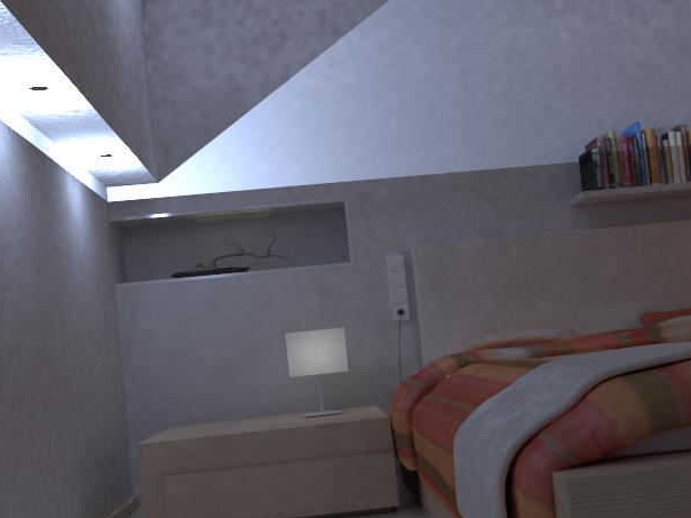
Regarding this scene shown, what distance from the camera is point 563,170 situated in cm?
452

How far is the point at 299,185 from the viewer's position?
4476 millimetres

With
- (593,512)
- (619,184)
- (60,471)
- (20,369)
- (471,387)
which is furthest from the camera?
(619,184)

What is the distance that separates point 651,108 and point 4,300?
3.03 metres

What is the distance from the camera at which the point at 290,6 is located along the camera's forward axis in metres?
4.55

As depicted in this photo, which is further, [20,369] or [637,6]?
[637,6]

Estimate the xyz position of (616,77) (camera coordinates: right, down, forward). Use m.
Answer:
(1.22, -0.82, 4.57)

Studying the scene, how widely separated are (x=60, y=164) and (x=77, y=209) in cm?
25

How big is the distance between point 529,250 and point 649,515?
3042mm

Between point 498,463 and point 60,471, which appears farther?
point 60,471

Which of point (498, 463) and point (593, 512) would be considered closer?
point (593, 512)

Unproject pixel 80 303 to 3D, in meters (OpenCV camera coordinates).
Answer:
(-0.95, 0.16, 3.69)

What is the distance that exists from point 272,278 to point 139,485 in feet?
3.45

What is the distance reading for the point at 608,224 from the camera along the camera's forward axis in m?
4.51

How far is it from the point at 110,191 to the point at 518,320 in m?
1.85

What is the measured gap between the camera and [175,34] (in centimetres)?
452

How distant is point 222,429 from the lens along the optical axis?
372cm

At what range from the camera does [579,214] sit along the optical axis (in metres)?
4.51

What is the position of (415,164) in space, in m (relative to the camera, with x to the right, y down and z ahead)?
(0.31, -0.42, 4.50)

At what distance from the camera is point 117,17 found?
3.77m

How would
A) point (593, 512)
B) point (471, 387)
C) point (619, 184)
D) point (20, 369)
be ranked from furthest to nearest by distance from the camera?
point (619, 184) > point (20, 369) > point (471, 387) > point (593, 512)

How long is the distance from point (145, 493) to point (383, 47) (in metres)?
2.23

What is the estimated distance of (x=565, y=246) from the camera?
439 cm
